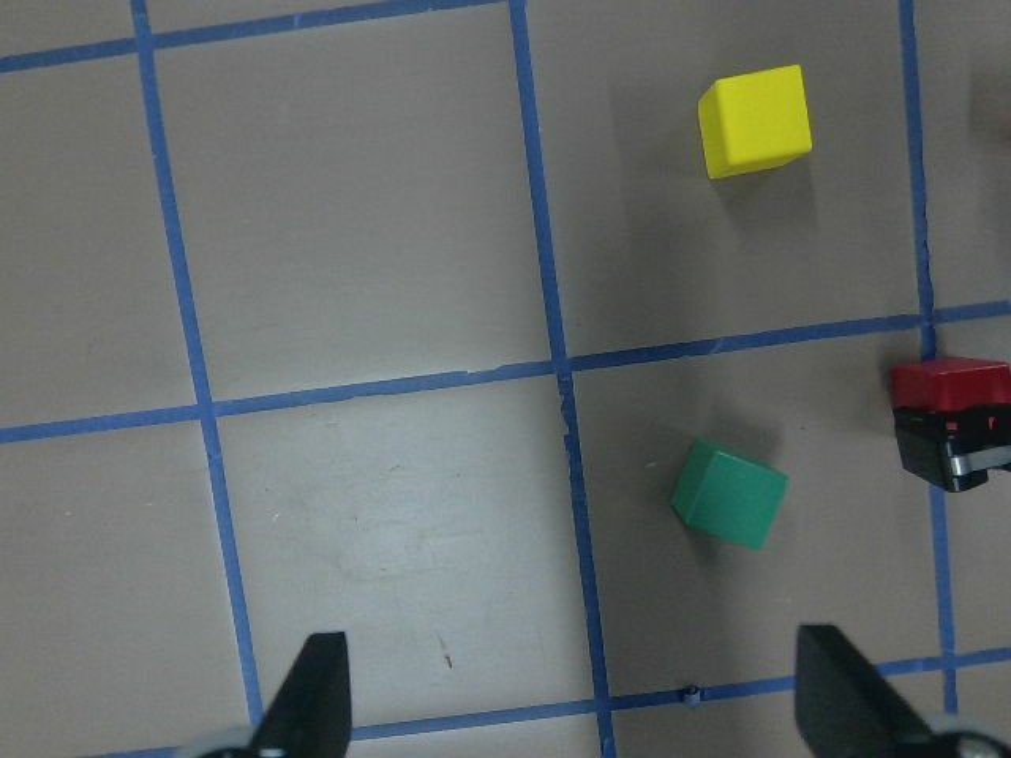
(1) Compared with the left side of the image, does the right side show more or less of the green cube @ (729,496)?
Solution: More
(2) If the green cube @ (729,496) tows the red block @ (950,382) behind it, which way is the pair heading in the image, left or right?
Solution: Left
